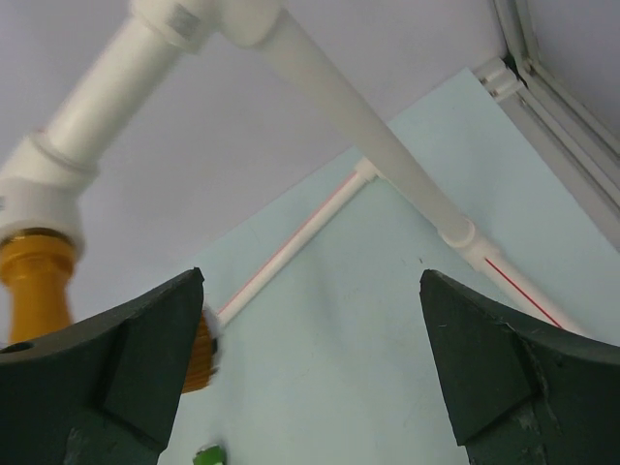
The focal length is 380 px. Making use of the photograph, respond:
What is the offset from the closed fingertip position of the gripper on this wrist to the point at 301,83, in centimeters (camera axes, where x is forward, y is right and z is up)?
(5.2, -0.6, 9.8)

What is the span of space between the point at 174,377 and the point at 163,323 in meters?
0.02

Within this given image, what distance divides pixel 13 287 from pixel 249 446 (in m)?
0.45

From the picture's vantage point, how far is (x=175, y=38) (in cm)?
15.4

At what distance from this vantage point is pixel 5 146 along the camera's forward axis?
0.48 metres

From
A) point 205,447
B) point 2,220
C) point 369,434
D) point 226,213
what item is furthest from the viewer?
point 226,213

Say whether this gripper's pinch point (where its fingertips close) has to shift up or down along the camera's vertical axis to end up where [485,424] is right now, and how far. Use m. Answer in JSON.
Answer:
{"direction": "down", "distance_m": 0.031}

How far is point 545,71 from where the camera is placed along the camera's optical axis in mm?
516

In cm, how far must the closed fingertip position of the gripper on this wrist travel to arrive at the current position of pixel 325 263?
40.3

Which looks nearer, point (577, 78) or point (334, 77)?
point (334, 77)

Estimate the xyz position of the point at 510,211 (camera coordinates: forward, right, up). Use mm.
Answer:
(427, 222, 27)

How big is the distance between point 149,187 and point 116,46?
462 millimetres

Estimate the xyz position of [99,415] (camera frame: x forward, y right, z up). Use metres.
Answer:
(0.079, -0.045, -0.038)

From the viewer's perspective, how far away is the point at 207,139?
0.54 meters

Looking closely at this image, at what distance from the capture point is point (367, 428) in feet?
1.40

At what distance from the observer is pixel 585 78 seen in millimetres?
442

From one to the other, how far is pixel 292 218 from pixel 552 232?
0.37 metres

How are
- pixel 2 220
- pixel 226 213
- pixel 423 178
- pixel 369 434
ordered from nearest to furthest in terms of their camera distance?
1. pixel 2 220
2. pixel 423 178
3. pixel 369 434
4. pixel 226 213

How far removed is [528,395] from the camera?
75 mm

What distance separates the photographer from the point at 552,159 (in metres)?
0.44

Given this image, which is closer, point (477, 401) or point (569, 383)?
point (569, 383)

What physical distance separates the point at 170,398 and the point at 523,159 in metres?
0.46

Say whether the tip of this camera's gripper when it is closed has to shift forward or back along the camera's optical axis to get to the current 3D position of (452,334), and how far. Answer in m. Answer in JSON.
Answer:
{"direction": "back", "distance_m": 0.034}

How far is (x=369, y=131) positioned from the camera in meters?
0.24

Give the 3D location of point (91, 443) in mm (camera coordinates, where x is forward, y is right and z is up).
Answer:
(77, -46, -43)

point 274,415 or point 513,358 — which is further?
point 274,415
